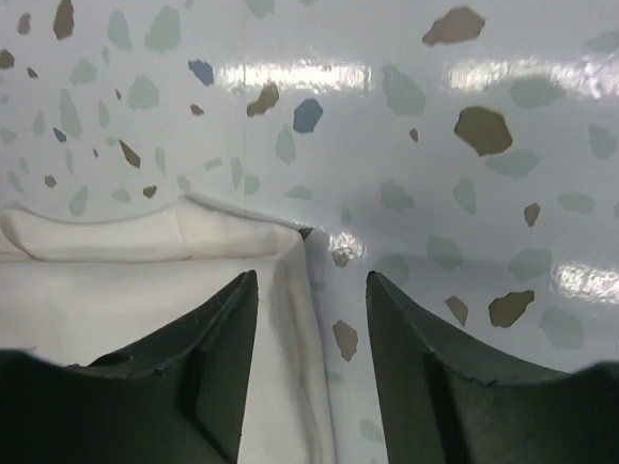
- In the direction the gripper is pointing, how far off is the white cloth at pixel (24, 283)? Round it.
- About 8 cm.
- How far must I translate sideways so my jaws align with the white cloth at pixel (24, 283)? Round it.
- My estimate is 20 cm to the left.
